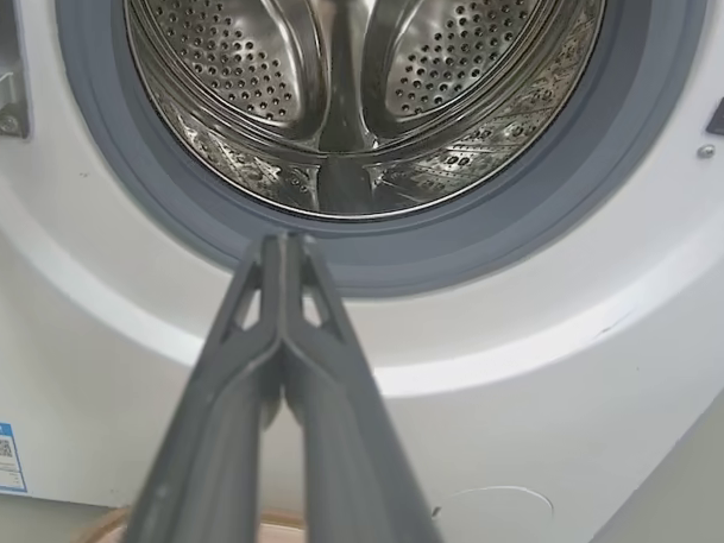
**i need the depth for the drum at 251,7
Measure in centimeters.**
64.6

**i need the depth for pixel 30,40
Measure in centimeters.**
29.4

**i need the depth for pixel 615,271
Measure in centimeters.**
41.4

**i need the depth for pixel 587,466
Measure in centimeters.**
52.3

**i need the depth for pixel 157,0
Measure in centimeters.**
64.2

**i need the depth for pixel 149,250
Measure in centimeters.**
38.6

